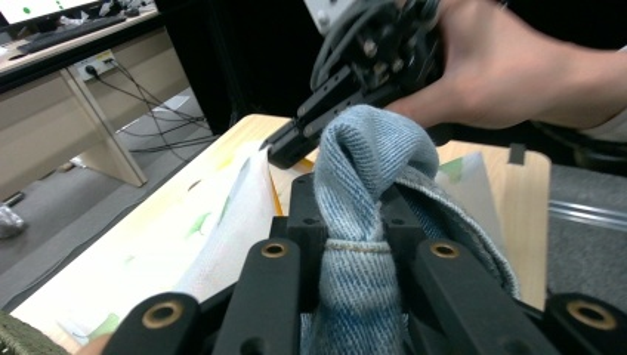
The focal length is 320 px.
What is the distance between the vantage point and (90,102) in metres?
1.444

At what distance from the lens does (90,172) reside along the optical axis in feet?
6.556

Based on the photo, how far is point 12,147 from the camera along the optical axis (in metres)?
1.279

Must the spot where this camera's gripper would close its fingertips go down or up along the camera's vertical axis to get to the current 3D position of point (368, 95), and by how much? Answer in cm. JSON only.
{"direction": "up", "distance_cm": 5.6}

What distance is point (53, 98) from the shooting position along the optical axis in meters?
1.346

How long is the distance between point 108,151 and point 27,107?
41.2 cm

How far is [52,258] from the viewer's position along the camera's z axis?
147.3 cm

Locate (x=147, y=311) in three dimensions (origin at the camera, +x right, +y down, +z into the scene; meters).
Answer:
(-0.030, 0.024, 0.058)

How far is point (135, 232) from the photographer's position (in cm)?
50.9

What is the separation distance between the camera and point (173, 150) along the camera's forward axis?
195.8cm

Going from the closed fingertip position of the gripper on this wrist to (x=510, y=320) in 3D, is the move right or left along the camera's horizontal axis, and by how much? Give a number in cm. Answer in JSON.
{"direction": "right", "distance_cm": 2.3}

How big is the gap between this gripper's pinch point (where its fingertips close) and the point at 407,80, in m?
0.096

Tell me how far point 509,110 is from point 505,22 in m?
0.046

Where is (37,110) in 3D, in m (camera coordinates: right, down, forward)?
(-1.136, -0.280, 1.311)

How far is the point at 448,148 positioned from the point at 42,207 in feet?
7.092

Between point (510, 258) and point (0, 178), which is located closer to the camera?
point (510, 258)

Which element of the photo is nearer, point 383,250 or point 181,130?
point 383,250

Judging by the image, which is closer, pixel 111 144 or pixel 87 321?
pixel 87 321

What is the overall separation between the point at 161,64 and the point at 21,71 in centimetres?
89.0

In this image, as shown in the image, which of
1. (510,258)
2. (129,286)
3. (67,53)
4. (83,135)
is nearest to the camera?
(510,258)

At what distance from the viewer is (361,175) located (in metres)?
0.087

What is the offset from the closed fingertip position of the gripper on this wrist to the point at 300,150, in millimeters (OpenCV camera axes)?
(-19, -28, 122)

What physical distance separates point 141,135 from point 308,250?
2.440 meters

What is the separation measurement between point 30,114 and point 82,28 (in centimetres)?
47.8

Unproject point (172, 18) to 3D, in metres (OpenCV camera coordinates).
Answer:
(-0.551, -0.623, 1.244)

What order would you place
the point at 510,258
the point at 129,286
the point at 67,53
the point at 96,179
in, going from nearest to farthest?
the point at 510,258
the point at 129,286
the point at 67,53
the point at 96,179

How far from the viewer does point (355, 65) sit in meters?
0.190
